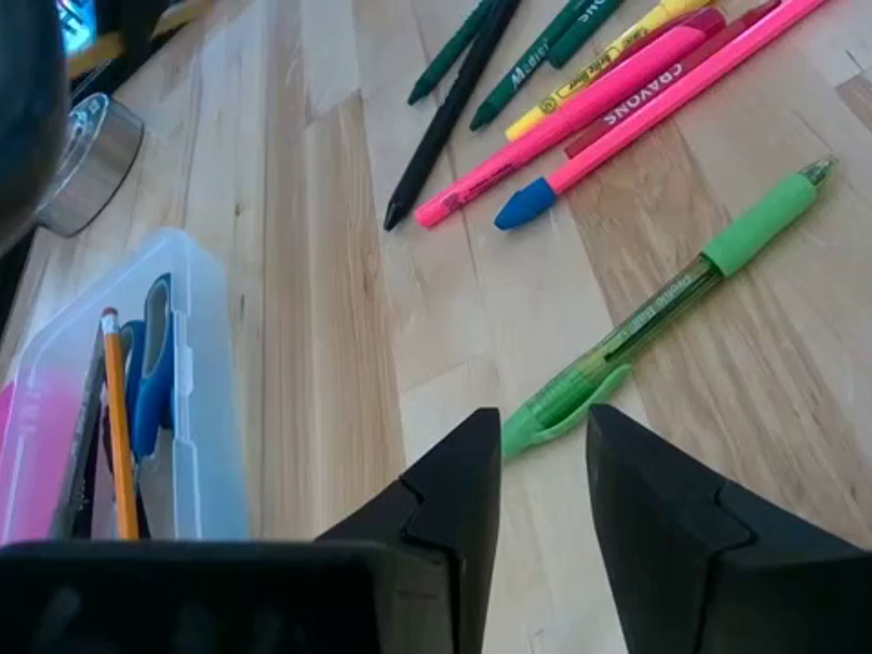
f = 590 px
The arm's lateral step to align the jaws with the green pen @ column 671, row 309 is 4.3 cm right.
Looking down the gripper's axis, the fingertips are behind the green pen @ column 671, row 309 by 7.0 cm.
